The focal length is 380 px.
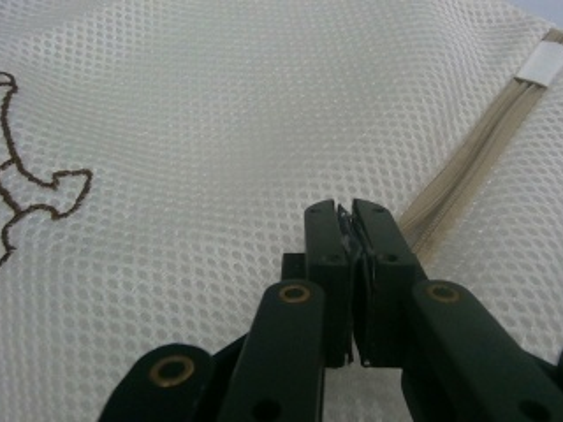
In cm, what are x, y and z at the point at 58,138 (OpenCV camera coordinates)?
(-7.9, -2.6, 14.2)

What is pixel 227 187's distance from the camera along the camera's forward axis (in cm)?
13.5

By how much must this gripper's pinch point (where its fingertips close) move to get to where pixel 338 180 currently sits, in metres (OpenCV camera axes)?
(0.002, -0.017, 0.016)

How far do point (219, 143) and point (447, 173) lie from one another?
8.4cm

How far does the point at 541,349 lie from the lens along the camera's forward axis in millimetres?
86

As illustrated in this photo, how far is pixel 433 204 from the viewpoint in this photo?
0.384ft

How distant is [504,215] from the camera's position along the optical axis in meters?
0.12

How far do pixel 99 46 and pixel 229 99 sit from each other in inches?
2.48

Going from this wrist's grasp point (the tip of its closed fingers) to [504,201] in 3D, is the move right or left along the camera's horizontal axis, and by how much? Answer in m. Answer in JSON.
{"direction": "right", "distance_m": 0.057}

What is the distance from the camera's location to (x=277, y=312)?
0.06 metres

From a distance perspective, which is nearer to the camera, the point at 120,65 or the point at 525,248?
the point at 525,248

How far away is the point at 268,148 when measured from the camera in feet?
0.47

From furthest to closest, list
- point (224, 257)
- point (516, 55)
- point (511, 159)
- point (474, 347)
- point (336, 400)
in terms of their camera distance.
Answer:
point (516, 55) → point (511, 159) → point (224, 257) → point (336, 400) → point (474, 347)

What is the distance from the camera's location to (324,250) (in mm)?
79

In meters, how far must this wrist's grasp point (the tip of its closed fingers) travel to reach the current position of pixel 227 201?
0.04

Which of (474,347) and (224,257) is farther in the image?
(224,257)

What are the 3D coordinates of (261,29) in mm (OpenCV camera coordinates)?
(-9, -81, 171)

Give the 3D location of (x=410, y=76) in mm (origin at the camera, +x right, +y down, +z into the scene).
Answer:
(52, -54, 149)

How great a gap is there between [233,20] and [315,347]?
162mm

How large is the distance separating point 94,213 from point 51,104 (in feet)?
0.17

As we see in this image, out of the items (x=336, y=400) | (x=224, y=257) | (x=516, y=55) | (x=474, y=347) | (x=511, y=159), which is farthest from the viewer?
(x=516, y=55)

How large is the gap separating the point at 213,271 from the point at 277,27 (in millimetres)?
120

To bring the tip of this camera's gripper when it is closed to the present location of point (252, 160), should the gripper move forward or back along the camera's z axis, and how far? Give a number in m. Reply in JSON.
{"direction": "forward", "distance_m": 0.029}

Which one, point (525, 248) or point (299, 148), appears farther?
point (299, 148)

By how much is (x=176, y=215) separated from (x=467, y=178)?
100mm

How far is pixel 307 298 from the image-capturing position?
68 millimetres

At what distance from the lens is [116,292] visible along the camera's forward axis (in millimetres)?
116
